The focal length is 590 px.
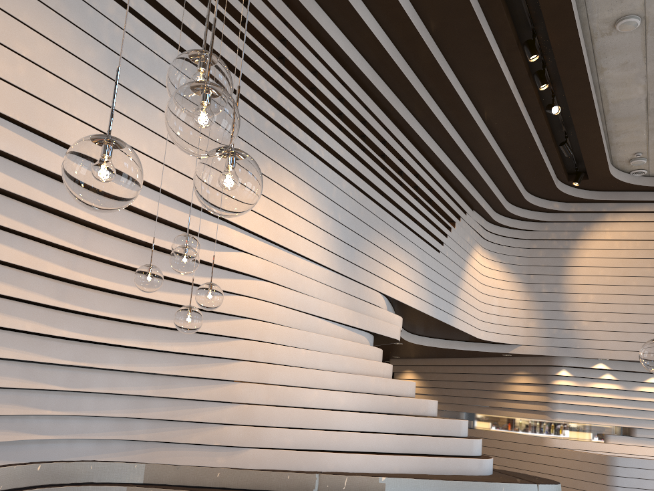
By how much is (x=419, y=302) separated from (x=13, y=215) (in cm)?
609

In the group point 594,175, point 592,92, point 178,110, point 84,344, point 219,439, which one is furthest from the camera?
point 594,175

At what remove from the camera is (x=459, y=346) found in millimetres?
11803

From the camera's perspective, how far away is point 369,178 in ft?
23.5

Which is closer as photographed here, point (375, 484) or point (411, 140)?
point (375, 484)

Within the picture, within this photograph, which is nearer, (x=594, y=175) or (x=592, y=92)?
(x=592, y=92)

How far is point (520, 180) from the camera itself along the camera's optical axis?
11117 mm

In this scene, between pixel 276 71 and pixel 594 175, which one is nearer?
pixel 276 71

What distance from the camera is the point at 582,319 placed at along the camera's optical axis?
11.5m

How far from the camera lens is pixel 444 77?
7.60 meters

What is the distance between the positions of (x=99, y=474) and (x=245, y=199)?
3.90 meters

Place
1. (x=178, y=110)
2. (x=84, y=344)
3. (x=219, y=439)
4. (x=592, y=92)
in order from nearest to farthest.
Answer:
(x=178, y=110), (x=84, y=344), (x=219, y=439), (x=592, y=92)

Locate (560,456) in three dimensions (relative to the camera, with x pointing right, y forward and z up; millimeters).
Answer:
(4689, 11521, -4214)

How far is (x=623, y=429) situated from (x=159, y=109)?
11.9 metres

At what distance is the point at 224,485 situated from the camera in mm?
4669

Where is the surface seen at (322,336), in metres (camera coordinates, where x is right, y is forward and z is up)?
(-0.04, 5.79, -0.90)

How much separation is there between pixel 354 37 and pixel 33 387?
4813 mm

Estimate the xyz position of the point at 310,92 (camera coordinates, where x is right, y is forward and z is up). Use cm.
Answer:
(-17, 607, 152)

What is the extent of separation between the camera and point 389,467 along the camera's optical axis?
5238mm

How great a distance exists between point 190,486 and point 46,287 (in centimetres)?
208

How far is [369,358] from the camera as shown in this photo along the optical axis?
255 inches

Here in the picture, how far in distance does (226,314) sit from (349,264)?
205 cm

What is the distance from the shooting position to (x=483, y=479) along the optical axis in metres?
5.40
